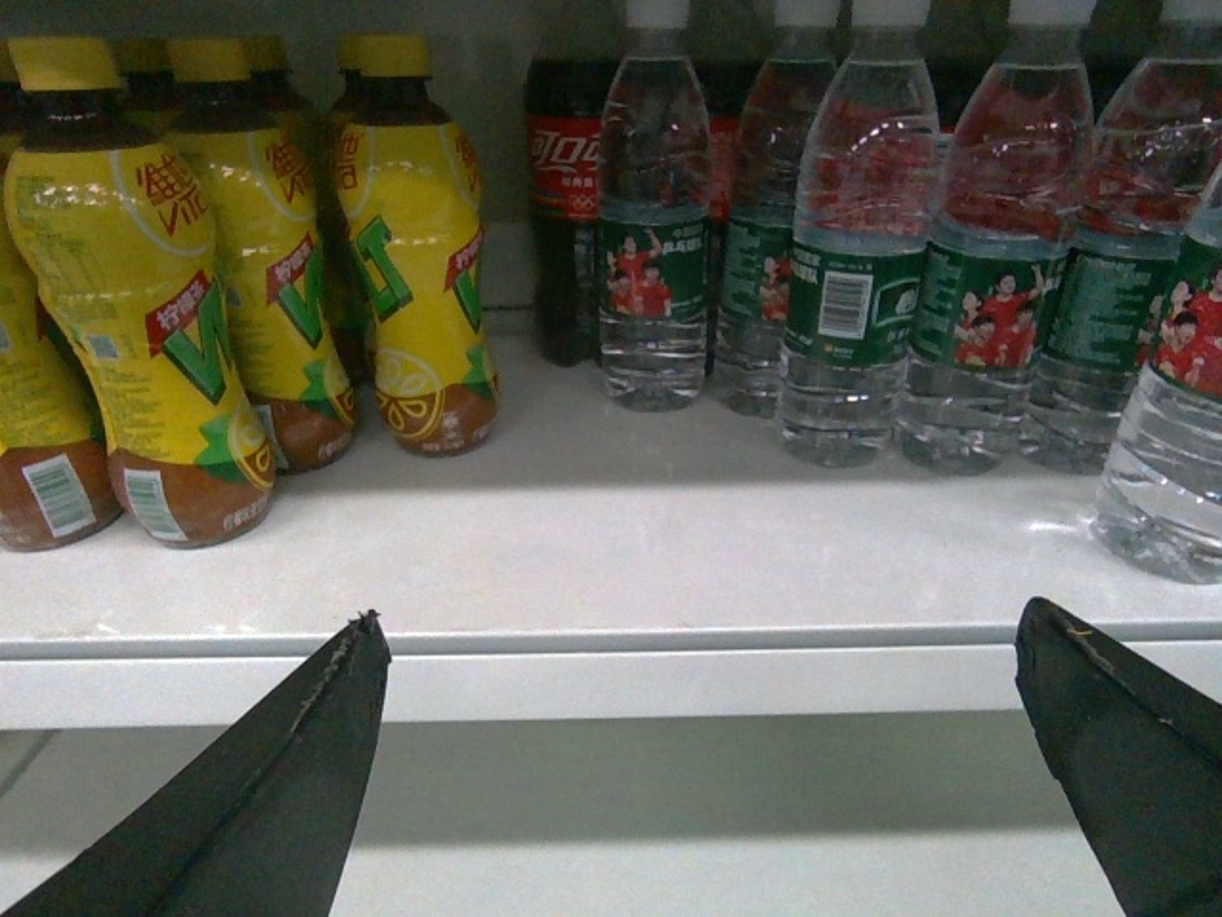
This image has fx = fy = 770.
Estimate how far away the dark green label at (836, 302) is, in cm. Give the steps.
Real size ≈ 5.7 cm
Edges: (793, 298), (912, 311)
Size in the image = √((912 − 793)² + (311 − 298)²) = 120 px
Distance = focal length × real size / size in the image = 770 × 5.7 / 120 = 36.6 cm
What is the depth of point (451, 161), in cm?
34.9
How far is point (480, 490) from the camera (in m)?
0.392
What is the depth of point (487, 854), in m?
0.488
